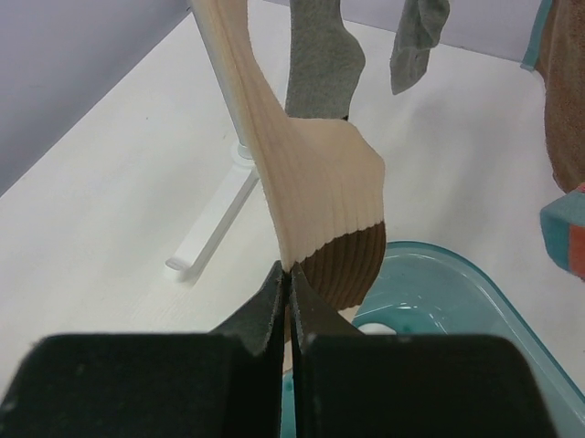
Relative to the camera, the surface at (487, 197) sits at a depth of 40.5 cm.
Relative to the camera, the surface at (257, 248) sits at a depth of 41.8 cm.
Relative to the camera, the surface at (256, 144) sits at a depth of 11.1 cm.
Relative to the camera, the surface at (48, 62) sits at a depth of 56.4 cm.
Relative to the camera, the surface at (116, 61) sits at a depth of 65.9 cm.
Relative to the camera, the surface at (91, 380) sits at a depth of 3.1 cm.
